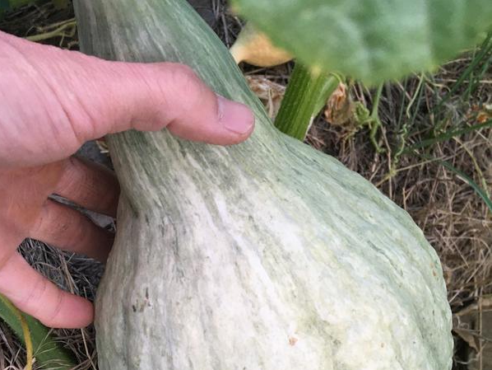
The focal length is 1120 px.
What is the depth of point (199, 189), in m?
0.414
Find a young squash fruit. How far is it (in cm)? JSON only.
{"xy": [258, 302], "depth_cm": 40.6}
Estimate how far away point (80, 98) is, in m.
0.374
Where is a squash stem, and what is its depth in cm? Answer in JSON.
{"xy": [304, 100], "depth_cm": 49.5}
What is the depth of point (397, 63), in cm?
28.1
